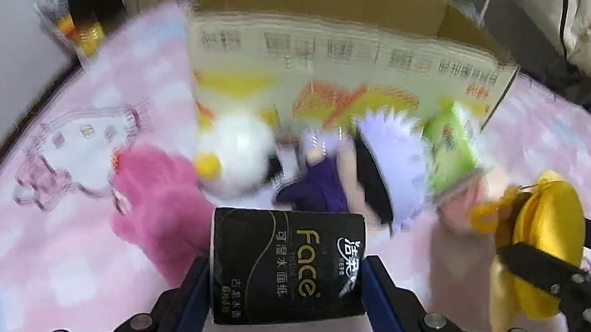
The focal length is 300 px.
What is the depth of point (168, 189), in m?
0.181
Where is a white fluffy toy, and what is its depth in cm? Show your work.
Pixel: (238, 154)
Edges: (195, 168), (275, 140)
Size in the image = √((275 - 195)² + (168 - 140)²) = 85 px
True size ≈ 5.8 cm
Depth = focal length · true size / size in the image = 300 · 5.8 / 85 = 20.5 cm
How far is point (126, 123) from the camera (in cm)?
27.1
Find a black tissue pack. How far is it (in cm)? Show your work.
Pixel: (286, 264)
Edges: (285, 323), (288, 210)
Size in the image = √((288 - 285)² + (323 - 210)²) = 113 px
True size ≈ 4.4 cm
Depth = focal length · true size / size in the image = 300 · 4.4 / 113 = 11.7 cm
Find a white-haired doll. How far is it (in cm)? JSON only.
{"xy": [380, 169], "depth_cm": 19.1}
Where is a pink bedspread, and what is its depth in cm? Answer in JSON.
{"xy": [45, 257], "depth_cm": 18.3}
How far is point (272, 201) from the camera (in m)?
0.227
